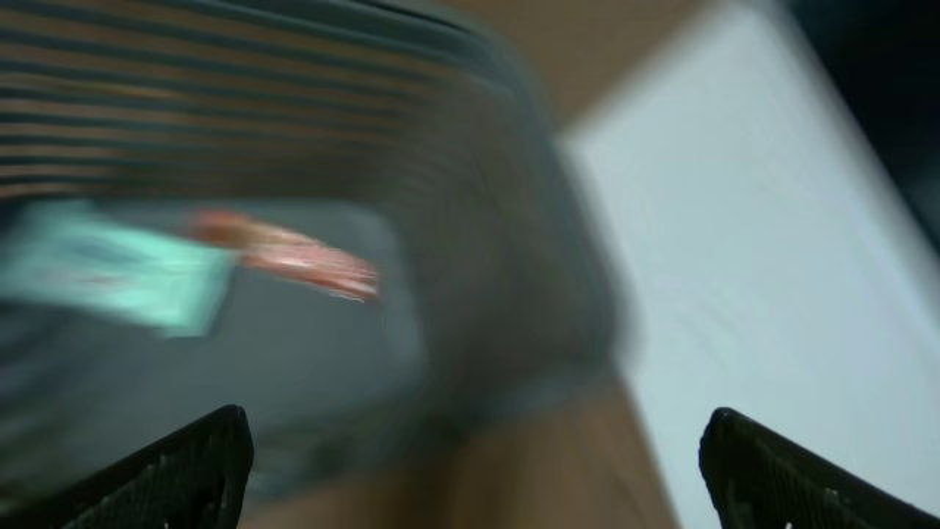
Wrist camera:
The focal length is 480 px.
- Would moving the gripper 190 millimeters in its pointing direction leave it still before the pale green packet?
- yes
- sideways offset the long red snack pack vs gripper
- Around 187 millimeters to the left.
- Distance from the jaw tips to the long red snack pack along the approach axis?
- 354 millimeters ahead.
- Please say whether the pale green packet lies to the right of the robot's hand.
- no
